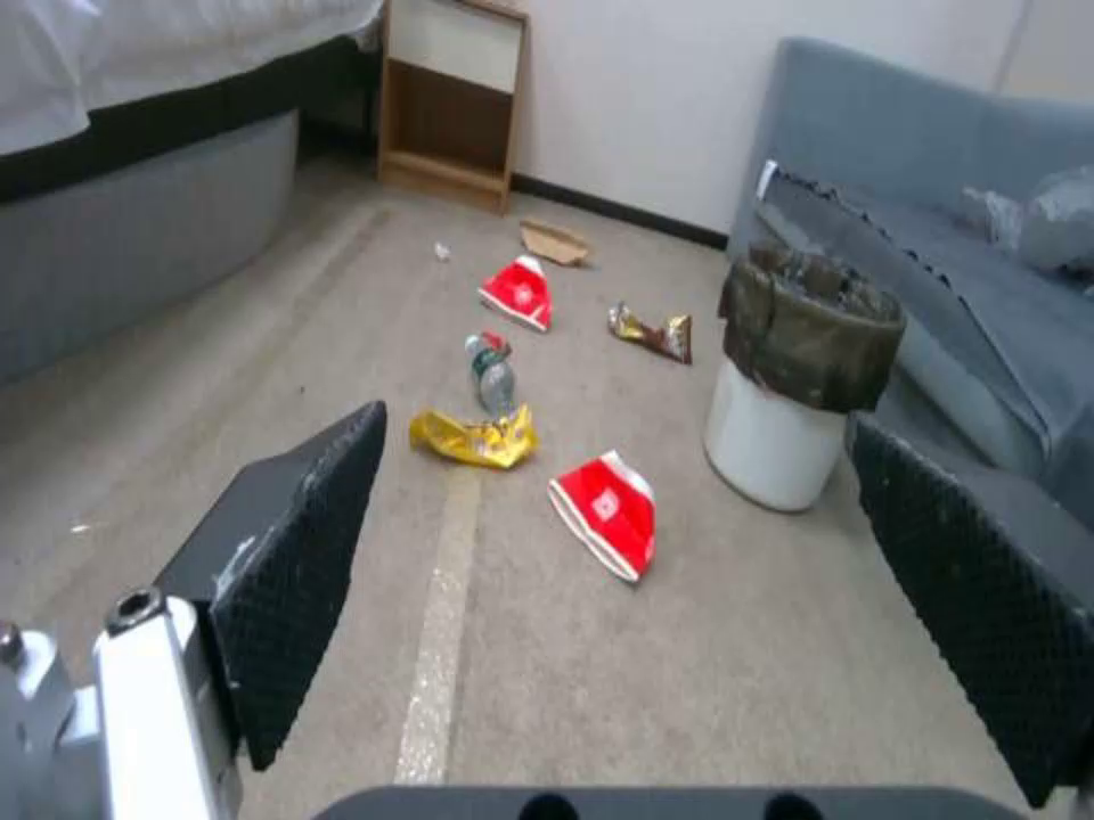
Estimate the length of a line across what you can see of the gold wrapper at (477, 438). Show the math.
Physical span ≈ 17.4 cm
Edge pixels: (412, 442), (536, 435)
Span in pixels = √((536 − 412)² + (442 − 435)²) = 124 px
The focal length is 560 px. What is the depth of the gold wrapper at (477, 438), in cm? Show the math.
Distance from the camera = focal length × physical span ÷ span in pixels = 560 × 17.4 ÷ 124 = 78.6 cm
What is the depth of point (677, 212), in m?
2.011
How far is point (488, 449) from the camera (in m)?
0.779
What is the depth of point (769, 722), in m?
0.575
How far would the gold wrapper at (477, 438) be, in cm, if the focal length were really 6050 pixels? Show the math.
Distance from the camera = focal length × physical span ÷ span in pixels = 6050 × 17.4 ÷ 124 = 849.0 cm
